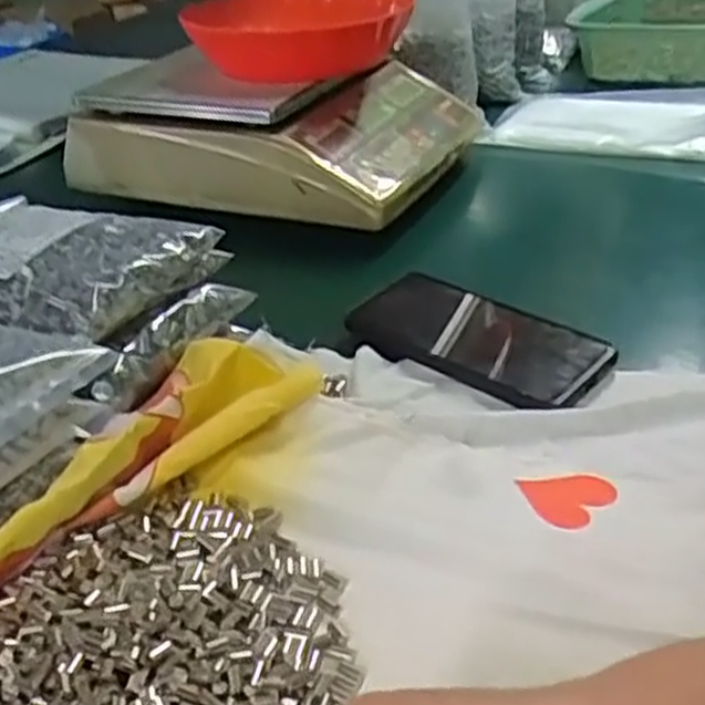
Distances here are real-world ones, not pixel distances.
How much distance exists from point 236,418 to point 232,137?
1.062 feet

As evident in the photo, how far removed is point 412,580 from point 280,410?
12.5 centimetres

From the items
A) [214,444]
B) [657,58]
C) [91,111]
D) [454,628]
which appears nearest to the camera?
[454,628]

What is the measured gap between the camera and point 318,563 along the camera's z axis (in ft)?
1.33

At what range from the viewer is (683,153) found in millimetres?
816

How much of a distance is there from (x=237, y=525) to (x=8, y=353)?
0.446ft

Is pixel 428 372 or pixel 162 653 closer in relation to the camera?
pixel 162 653

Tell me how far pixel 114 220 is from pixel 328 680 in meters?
0.30

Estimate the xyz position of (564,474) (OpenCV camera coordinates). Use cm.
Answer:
(10.9, 6.2, 45.2)

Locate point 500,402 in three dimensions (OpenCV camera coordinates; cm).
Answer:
(8.6, 2.9, 50.9)

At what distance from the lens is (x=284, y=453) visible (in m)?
0.47

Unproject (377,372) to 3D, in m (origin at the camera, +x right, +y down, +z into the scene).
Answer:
(0.016, 0.012, 0.542)

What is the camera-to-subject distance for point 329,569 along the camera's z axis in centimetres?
40.4

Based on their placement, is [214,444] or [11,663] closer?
[11,663]

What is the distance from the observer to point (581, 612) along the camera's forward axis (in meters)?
0.38

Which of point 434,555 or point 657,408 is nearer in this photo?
point 434,555

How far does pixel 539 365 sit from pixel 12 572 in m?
0.31

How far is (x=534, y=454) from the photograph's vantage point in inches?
18.27

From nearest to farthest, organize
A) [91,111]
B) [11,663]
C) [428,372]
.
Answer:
[11,663] < [428,372] < [91,111]

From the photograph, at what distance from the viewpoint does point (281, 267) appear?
769 mm

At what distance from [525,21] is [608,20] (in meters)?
0.10

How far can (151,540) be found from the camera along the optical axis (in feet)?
1.37

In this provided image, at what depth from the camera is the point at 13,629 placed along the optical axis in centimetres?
35.8
